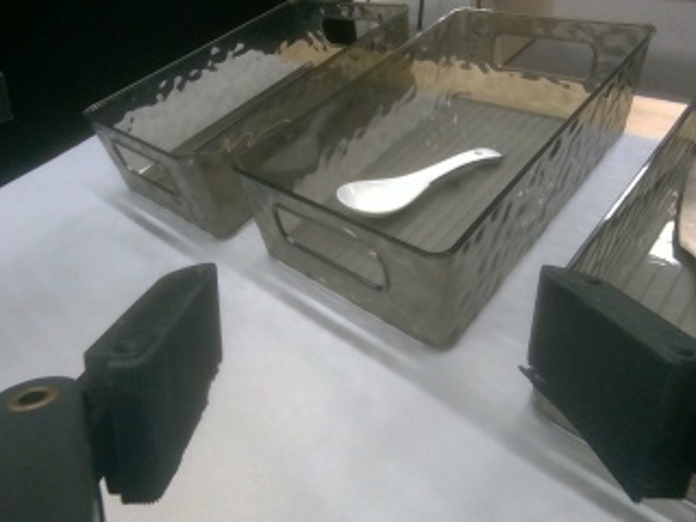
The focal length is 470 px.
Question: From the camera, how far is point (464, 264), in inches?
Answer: 8.7 in.

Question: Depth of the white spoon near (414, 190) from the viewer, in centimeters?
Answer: 33.7 cm.

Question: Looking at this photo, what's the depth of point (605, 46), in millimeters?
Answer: 345 mm.

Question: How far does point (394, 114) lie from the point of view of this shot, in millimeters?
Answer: 390 mm.

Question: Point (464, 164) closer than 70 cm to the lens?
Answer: Yep.

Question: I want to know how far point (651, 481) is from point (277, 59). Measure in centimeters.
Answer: 52.2 cm.

